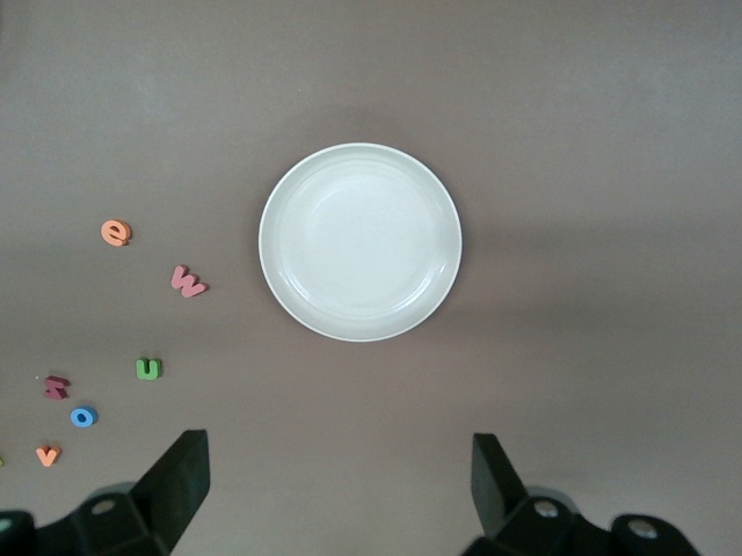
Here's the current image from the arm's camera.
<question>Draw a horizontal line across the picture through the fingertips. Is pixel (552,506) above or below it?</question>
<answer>In the picture, pixel (552,506) is below the fingertips.</answer>
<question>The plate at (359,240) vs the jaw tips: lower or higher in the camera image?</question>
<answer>In the camera image, the plate at (359,240) appears higher than the jaw tips.</answer>
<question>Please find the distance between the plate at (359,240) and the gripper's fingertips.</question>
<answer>It measures 310 mm.</answer>
